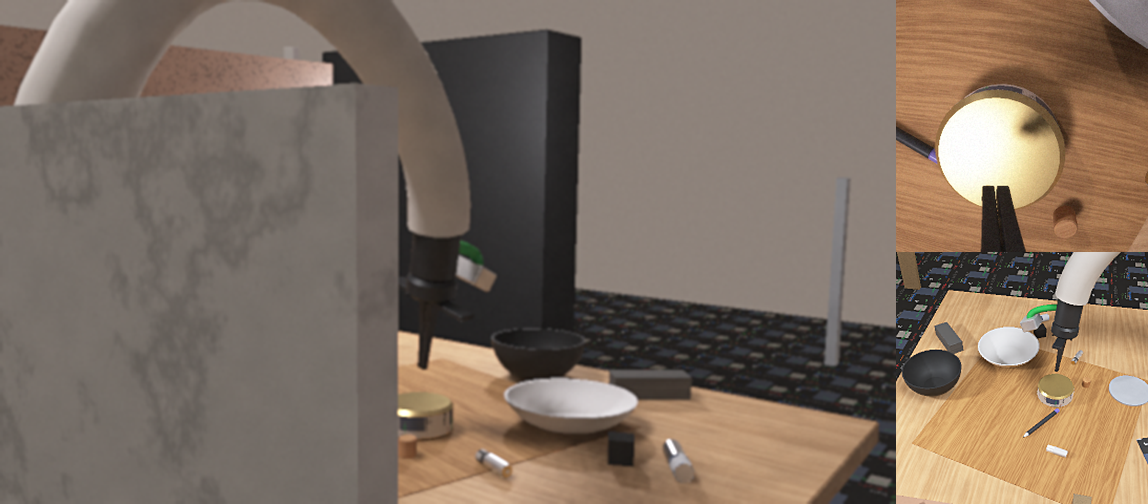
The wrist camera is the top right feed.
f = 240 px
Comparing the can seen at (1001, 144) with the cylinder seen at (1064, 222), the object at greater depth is the cylinder.
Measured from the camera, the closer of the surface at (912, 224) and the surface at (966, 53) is the surface at (966, 53).
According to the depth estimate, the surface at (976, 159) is 0.15 meters from the camera.
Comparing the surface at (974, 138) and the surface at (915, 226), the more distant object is the surface at (915, 226).
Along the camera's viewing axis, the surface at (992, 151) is 0.15 meters out.
